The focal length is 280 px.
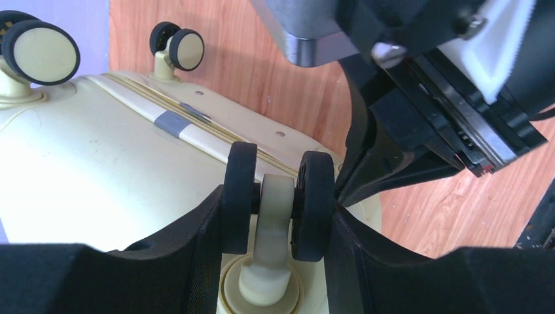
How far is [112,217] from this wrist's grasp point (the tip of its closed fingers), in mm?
122

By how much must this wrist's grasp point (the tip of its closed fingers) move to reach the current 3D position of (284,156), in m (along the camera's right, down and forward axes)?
(0.002, -0.022, 0.101)

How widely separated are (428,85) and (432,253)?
1.128ft

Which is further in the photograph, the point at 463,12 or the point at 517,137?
the point at 517,137

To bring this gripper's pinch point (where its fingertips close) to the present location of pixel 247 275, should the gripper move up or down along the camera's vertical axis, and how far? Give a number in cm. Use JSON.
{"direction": "down", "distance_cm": 3.1}

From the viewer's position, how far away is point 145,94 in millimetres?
288

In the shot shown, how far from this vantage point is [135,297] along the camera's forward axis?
50 mm

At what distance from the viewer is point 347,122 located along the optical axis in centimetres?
37.9

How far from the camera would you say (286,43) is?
0.07m

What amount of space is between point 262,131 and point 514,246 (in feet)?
1.07

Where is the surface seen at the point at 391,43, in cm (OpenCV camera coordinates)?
(2.4, -2.6, 6.2)

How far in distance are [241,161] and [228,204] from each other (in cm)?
2.0

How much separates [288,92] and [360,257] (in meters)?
0.35

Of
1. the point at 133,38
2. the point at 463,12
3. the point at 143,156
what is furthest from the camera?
the point at 133,38

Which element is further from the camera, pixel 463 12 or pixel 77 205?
pixel 77 205

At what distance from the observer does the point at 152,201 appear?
0.19 m

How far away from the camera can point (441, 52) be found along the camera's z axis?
0.09 metres

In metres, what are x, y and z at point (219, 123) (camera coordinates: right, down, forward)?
(-0.060, -0.035, 0.271)

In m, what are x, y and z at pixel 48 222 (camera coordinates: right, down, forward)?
(-0.168, 0.045, 0.200)

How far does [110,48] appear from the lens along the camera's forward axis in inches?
20.66

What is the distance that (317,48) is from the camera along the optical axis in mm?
63

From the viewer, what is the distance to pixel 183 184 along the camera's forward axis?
0.653 ft

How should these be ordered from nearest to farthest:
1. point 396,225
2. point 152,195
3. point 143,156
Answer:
point 152,195 < point 143,156 < point 396,225

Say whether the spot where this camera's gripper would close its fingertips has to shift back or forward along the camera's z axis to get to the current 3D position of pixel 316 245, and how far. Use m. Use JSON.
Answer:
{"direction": "back", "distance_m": 0.031}

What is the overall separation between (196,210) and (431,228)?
348mm

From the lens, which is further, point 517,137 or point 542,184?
point 542,184

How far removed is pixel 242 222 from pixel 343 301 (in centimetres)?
4.9
